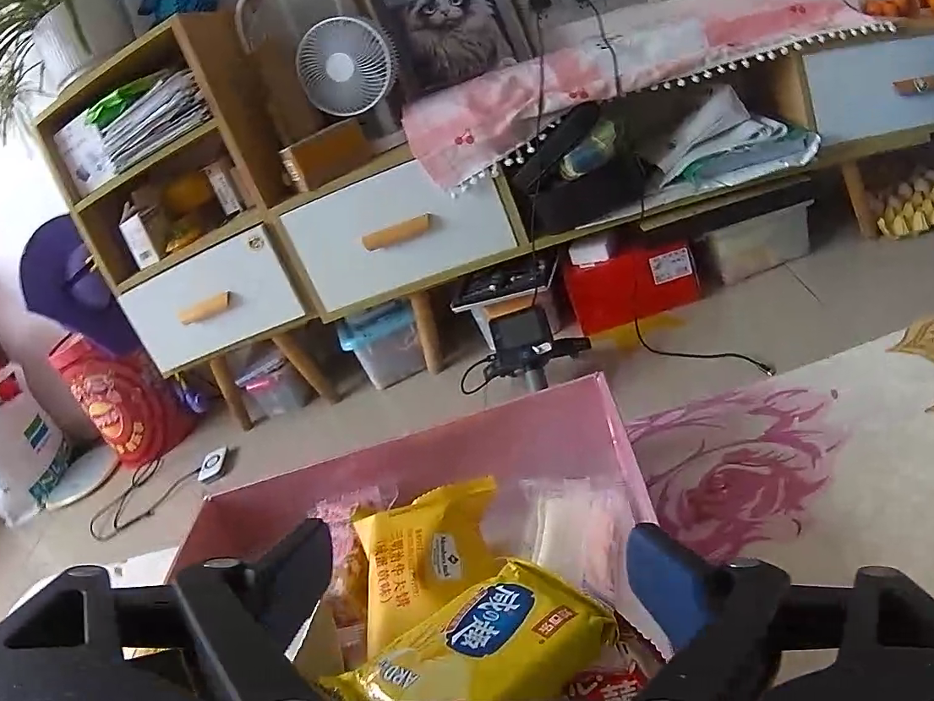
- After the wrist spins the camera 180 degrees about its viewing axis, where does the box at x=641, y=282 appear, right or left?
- left
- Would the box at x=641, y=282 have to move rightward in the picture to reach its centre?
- no
